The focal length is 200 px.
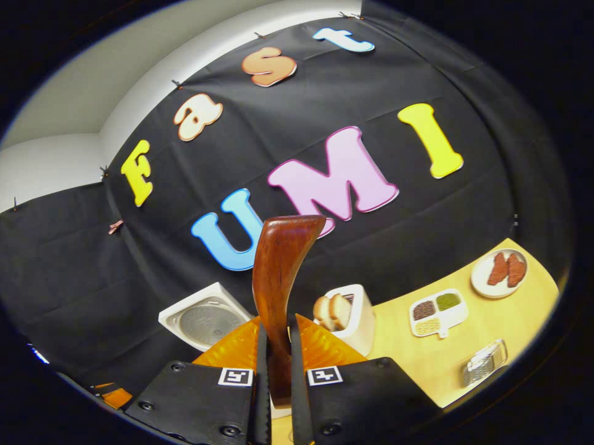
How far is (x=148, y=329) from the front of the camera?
2.370ft

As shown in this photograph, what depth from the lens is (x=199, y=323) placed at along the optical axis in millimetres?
423

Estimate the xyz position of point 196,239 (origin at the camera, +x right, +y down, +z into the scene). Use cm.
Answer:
(-40.8, 7.8, 73.6)

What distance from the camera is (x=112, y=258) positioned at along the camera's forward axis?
684 mm

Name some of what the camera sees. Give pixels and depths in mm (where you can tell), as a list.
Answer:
- holder [483,363]
- spoon [279,278]: 96 mm

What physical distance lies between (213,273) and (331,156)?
2.257 ft

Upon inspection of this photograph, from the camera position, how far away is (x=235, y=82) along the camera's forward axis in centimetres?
59.8

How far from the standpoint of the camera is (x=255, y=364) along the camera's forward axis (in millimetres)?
70

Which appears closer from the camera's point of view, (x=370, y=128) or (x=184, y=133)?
(x=370, y=128)

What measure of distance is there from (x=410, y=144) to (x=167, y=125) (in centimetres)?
100.3

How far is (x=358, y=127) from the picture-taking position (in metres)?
0.569

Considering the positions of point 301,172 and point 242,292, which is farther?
point 242,292

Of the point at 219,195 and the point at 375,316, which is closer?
the point at 375,316

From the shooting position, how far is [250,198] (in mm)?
702

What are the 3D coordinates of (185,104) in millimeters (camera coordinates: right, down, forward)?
(-487, -625, 640)

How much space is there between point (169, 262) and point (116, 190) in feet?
1.879

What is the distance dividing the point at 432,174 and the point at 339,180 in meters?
0.343

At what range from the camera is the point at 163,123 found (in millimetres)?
660
